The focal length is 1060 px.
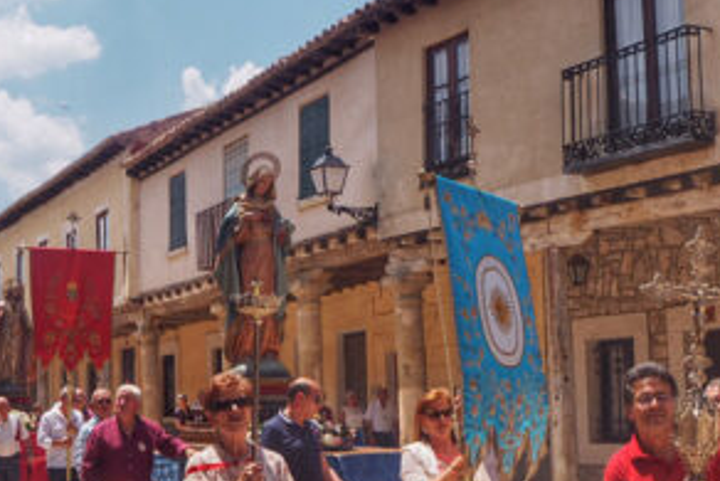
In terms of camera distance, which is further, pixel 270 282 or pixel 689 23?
pixel 689 23

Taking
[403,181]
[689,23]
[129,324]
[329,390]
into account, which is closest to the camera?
[689,23]

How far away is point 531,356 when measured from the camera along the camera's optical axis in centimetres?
545

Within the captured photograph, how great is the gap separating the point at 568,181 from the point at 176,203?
11.7m

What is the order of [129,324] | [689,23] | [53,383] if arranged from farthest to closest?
[53,383] > [129,324] > [689,23]

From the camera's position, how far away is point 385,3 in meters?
14.5

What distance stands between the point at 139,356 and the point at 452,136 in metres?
12.4

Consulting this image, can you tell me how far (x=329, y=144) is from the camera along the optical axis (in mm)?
16312

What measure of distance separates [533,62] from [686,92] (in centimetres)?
223

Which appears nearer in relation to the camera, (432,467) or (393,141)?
(432,467)

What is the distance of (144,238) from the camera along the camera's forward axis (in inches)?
924

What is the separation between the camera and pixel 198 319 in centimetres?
2375

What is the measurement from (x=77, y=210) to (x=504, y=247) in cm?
2353

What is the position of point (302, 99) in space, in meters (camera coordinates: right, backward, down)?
(-0.94, -17.18, -2.25)

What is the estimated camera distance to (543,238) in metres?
12.1

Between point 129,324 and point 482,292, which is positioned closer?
point 482,292

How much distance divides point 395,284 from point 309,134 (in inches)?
152

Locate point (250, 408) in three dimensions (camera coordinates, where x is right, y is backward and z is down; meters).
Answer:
(-0.44, -4.22, 0.68)

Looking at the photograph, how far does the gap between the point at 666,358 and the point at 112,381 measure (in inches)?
725

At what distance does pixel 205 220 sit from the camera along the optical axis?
64.9 ft

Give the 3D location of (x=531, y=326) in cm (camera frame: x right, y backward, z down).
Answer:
(90, -557, 45)

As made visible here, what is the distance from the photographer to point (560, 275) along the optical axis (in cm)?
1206

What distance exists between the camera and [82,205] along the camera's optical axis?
2731 centimetres
